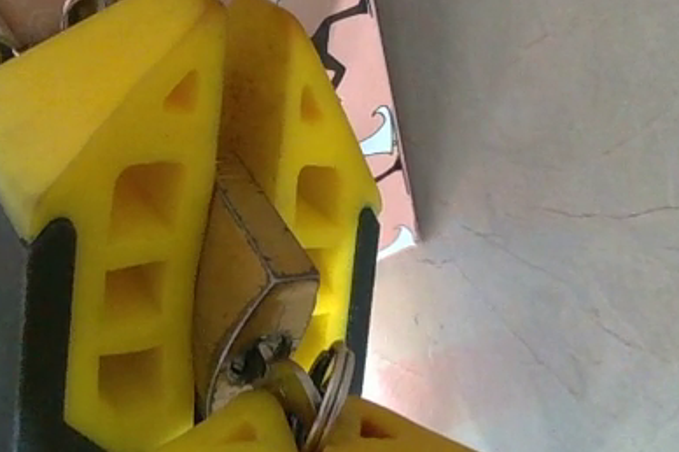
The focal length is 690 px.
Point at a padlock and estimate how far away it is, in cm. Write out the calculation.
Position in the image: (254, 272)
Edges: (198, 278), (315, 297)
Apparent size = √((315 - 198)² + (297 - 278)²) = 119 px
Physical size ≈ 1.6 cm
Distance from the camera = focal length · physical size / apparent size = 690 · 1.6 / 119 = 9.3 cm
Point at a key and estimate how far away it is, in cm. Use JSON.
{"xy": [322, 388], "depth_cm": 8.6}
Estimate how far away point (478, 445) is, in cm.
21.5
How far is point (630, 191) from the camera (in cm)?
11.6
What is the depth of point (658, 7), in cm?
10.0
